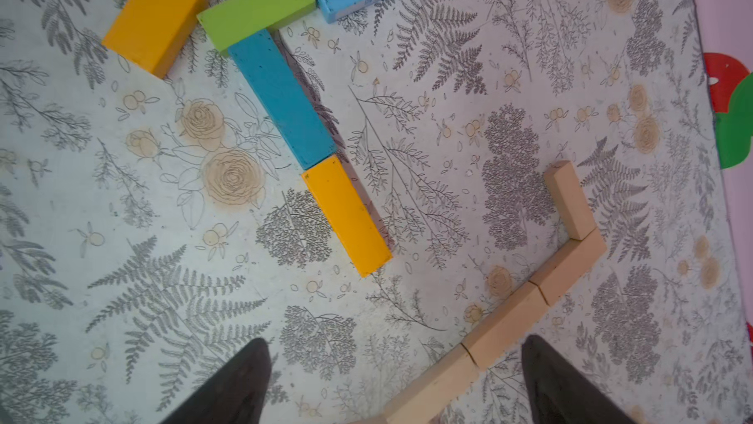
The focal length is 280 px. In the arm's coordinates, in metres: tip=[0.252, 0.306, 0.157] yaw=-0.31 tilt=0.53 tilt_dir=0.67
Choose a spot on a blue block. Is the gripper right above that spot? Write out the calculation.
Blue block: pixel (262, 63)
Spot straight below the gripper: (341, 255)
Gap right in the image ≈ -0.057 m
Gap up in the image ≈ 0.133 m
Image right, in the arm's axes = (cos(yaw), sin(yaw)) = (cos(-0.31), sin(-0.31)) = (0.952, -0.305)
Image up, in the arm's axes = (-sin(yaw), cos(yaw)) = (0.305, 0.952)
Move = gap right · image right + gap up · image up = -0.057 · (0.952, -0.305) + 0.133 · (0.305, 0.952) = (-0.014, 0.144) m
Goal = tip + move = (0.252, 0.306) + (-0.014, 0.144) = (0.238, 0.450) m
Distance to move = √((-0.014)² + 0.144²) = 0.145 m
Lined up (within 0.02 m)? 0.145 ≥ 0.02, so no
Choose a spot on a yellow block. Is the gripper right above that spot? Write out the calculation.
Yellow block: pixel (148, 34)
Spot straight below the gripper: (341, 255)
Gap right in the image ≈ -0.122 m
Gap up in the image ≈ 0.141 m
Image right, in the arm's axes = (cos(yaw), sin(yaw)) = (cos(-0.31), sin(-0.31)) = (0.952, -0.305)
Image up, in the arm's axes = (-sin(yaw), cos(yaw)) = (0.305, 0.952)
Move = gap right · image right + gap up · image up = -0.122 · (0.952, -0.305) + 0.141 · (0.305, 0.952) = (-0.073, 0.171) m
Goal = tip + move = (0.252, 0.306) + (-0.073, 0.171) = (0.179, 0.477) m
Distance to move = √((-0.073)² + 0.171²) = 0.186 m
Lined up (within 0.02 m)? 0.186 ≥ 0.02, so no
